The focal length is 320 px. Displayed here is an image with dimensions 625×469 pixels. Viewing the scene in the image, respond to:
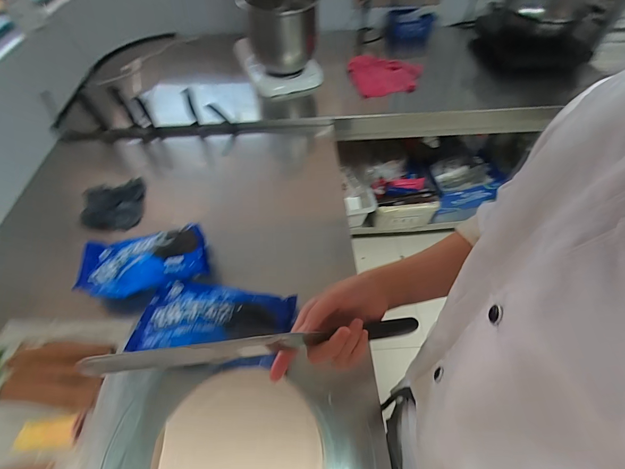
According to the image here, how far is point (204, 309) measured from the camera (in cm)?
54.4

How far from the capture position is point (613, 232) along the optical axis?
0.173 metres

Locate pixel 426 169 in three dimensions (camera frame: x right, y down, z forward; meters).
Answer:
(0.535, -0.305, 1.499)

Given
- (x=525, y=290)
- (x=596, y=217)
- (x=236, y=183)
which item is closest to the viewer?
(x=596, y=217)

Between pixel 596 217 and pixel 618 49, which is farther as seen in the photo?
pixel 618 49

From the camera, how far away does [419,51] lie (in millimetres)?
1286

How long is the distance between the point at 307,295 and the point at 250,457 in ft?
5.082

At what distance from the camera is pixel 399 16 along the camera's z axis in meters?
1.279

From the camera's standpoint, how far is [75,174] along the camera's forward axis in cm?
106.0

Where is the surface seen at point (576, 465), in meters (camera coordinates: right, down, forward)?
(0.132, 0.115, 0.159)

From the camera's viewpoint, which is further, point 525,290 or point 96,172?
point 96,172

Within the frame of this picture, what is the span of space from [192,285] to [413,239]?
1319 mm

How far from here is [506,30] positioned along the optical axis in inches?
42.86

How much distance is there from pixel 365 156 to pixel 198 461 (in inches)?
49.64

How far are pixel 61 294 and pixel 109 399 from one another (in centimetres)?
57.9

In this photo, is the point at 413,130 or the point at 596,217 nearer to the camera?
the point at 596,217

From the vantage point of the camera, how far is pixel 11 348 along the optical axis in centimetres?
52.2

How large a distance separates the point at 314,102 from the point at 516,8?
75.8cm

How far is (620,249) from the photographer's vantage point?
16.9cm

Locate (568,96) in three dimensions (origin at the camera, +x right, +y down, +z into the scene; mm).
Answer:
(915, -493, 1143)

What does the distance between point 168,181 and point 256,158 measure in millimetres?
330

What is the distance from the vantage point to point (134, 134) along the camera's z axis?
93.5 centimetres

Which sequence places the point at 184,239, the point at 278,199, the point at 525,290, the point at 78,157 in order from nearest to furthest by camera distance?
the point at 525,290
the point at 184,239
the point at 78,157
the point at 278,199
